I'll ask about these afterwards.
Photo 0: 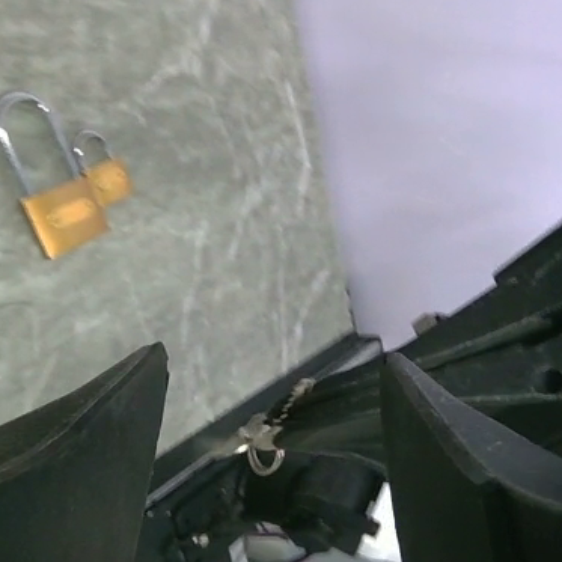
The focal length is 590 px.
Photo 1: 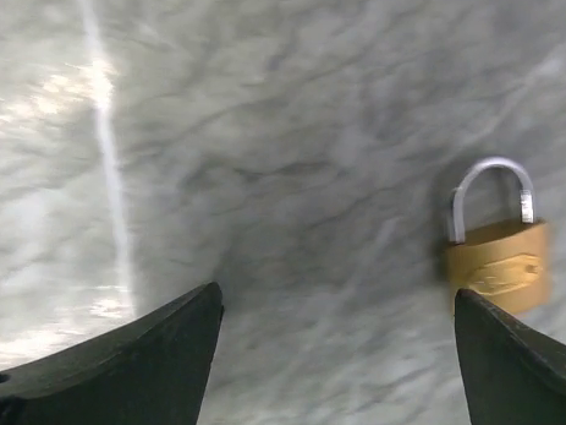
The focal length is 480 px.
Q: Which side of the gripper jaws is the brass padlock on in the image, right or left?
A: right
